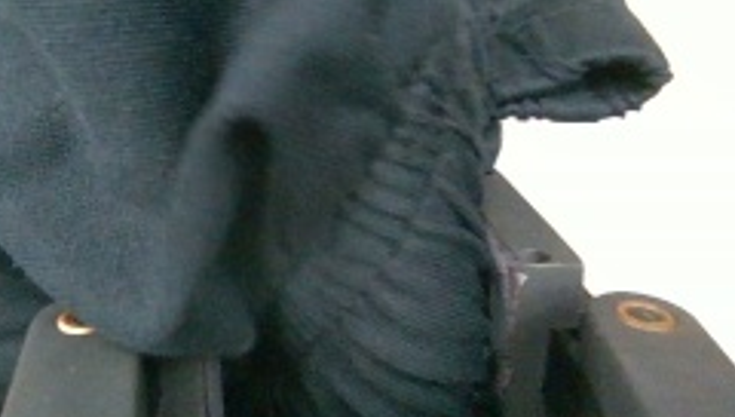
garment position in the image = column 120, row 105
